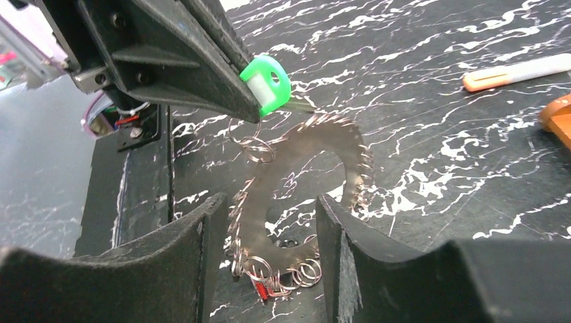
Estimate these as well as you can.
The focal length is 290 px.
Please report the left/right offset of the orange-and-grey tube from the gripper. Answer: Right 260 millimeters
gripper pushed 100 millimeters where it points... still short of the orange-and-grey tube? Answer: Yep
